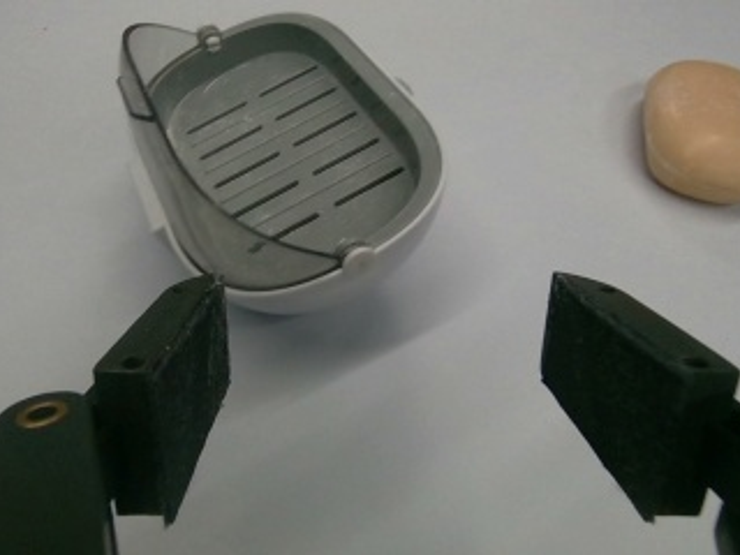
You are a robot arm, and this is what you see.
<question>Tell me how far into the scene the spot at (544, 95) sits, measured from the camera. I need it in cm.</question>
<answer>~27.0 centimetres.</answer>
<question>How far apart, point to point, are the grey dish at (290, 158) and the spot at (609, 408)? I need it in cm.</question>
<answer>~12.1 centimetres.</answer>
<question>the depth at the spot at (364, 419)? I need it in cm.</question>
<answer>~15.4 centimetres.</answer>
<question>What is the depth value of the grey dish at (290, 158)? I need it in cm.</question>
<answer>~16.4 centimetres.</answer>
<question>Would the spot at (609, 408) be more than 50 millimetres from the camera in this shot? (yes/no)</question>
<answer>Yes.</answer>
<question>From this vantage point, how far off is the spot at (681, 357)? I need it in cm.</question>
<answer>~7.1 centimetres.</answer>
